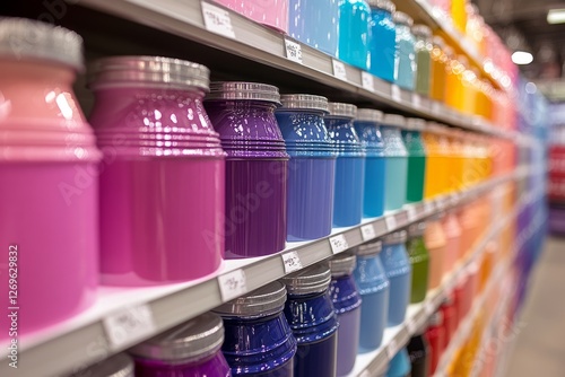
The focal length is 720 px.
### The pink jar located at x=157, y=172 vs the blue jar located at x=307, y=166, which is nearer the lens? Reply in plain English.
The pink jar sits closer.

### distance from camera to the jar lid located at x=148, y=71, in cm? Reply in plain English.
54.5 centimeters.

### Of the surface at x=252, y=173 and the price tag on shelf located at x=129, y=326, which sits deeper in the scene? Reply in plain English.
The more distant is the surface at x=252, y=173.

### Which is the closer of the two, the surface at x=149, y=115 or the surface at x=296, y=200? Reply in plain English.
The surface at x=149, y=115, I think.

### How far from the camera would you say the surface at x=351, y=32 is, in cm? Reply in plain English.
I'd estimate 86.7 centimeters.

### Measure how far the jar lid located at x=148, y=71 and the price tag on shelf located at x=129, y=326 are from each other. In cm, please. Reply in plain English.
Looks like 18.9 centimeters.

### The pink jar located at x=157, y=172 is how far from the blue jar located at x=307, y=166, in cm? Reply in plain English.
Somewhere around 24.9 centimeters.

